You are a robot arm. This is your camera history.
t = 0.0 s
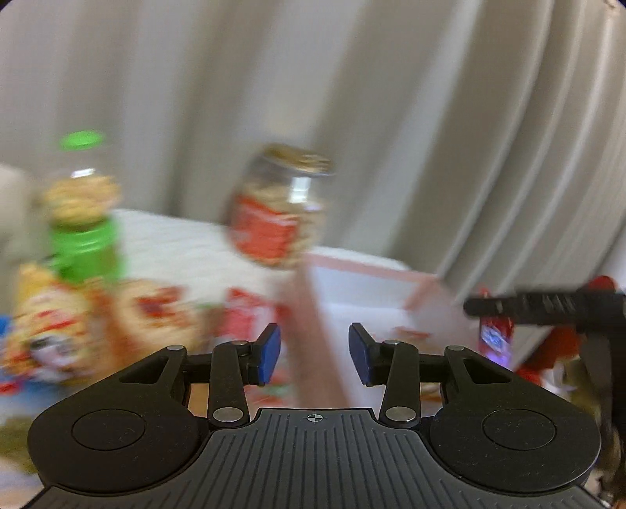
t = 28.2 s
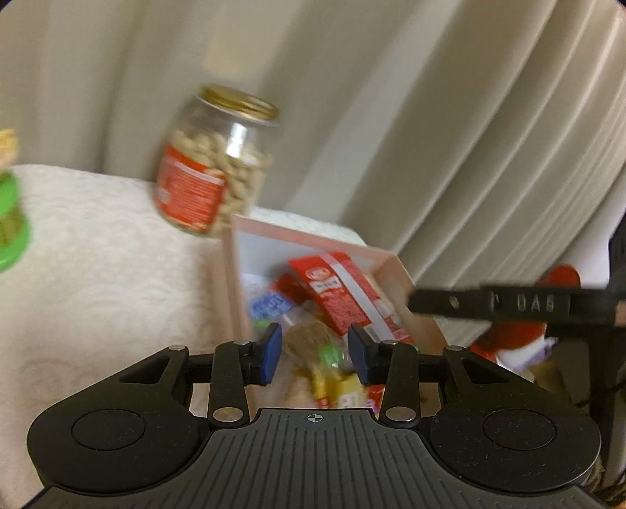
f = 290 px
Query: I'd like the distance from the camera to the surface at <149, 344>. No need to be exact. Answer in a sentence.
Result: The depth at the surface at <149, 344> is 19 cm.
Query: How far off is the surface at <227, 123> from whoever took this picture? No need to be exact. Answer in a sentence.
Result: The surface at <227, 123> appears at a camera distance of 25 cm.
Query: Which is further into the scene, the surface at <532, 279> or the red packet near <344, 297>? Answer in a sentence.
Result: Between the surface at <532, 279> and the red packet near <344, 297>, the one lying at greater depth is the surface at <532, 279>.
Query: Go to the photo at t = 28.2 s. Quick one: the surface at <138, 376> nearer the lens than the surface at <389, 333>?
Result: yes
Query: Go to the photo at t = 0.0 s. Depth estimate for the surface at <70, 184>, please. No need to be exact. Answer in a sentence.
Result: Relative to the camera, the surface at <70, 184> sits at a depth of 20 cm.
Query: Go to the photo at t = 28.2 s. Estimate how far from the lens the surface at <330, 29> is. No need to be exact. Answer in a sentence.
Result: From the lens, the surface at <330, 29> is about 26 cm away.
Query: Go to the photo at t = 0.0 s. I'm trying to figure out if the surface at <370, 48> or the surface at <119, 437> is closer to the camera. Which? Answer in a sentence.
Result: In the comparison between the surface at <370, 48> and the surface at <119, 437>, the closer to the camera is the surface at <119, 437>.
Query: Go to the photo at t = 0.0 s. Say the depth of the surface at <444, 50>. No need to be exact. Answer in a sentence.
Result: The depth at the surface at <444, 50> is 35 cm.
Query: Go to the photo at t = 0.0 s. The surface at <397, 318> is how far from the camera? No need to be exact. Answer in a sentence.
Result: In camera coordinates, the surface at <397, 318> has a depth of 37 cm.
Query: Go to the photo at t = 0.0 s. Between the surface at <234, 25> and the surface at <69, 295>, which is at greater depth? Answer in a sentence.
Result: Of the surface at <234, 25> and the surface at <69, 295>, the one farther from the camera is the surface at <234, 25>.
